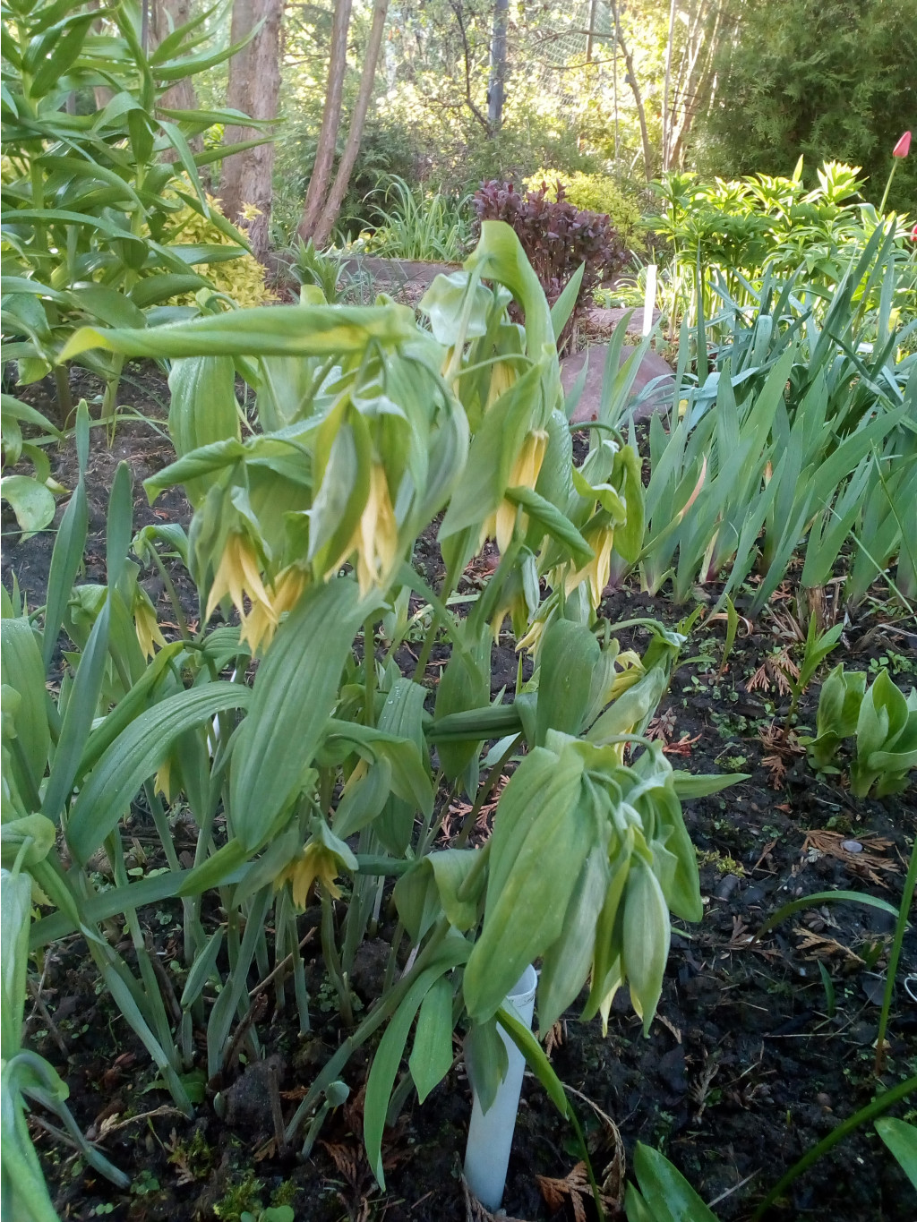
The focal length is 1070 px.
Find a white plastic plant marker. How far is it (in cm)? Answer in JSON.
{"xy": [501, 1108], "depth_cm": 56.5}
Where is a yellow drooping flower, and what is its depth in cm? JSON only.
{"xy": [373, 536], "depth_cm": 38.9}
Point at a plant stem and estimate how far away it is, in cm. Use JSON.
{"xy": [364, 1029], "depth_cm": 56.5}
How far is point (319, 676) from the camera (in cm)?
41.4
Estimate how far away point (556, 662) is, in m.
0.515
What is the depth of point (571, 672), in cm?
51.0
